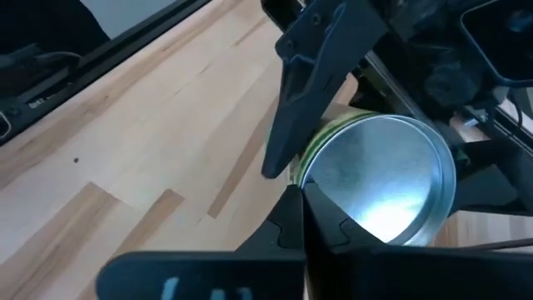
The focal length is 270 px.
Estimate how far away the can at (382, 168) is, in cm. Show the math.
Physical size ≈ 7.0 cm
Opposite edges: (320, 127), (449, 212)
Size in pixels = √((449 - 320)² + (212 - 127)²) = 154 px
Depth = focal length · physical size / size in pixels = 270 · 7.0 / 154 = 12.3 cm
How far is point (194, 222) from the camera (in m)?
0.19
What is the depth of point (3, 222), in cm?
14.7
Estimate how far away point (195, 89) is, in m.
0.23
